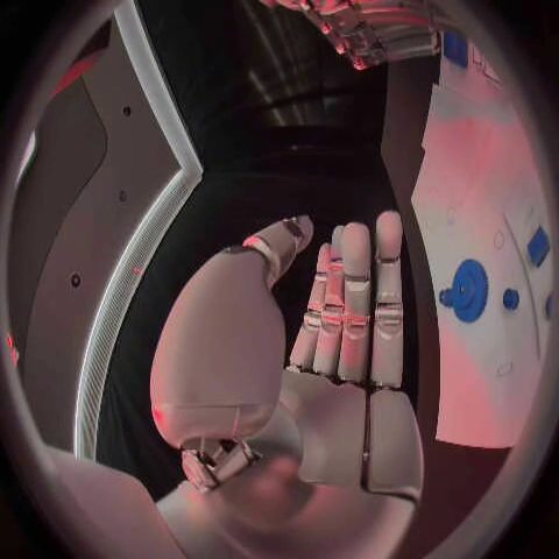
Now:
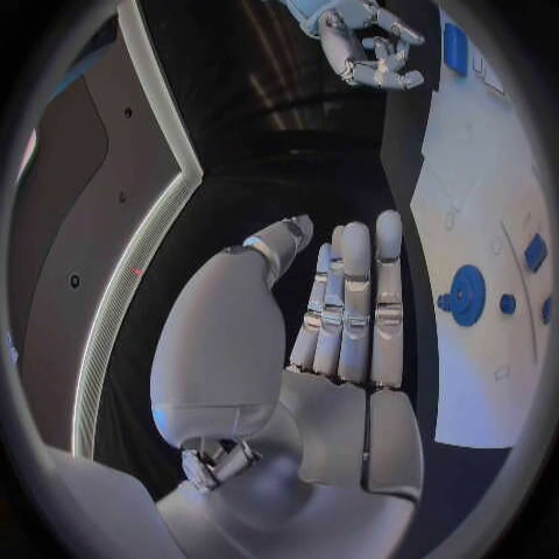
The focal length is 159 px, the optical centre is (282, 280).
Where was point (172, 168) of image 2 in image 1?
[172, 166]
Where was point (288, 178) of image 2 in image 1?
[288, 175]
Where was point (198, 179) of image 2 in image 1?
[198, 177]
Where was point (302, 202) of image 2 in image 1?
[301, 200]
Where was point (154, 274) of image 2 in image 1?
[154, 272]
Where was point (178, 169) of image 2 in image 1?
[178, 167]
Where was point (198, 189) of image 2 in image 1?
[198, 187]
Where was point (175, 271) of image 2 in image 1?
[175, 270]
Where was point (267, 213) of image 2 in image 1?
[267, 210]
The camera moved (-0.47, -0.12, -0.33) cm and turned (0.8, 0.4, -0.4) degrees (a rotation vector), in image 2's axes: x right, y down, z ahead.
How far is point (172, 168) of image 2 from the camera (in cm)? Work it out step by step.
Same point in image 1: (172, 166)
Lens distortion: too large to triangulate
Depth by eye ~ 100.0 cm
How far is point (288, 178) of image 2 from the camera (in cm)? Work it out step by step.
Same point in image 1: (288, 175)
Lens distortion: too large to triangulate
Depth by eye ~ 86.7 cm
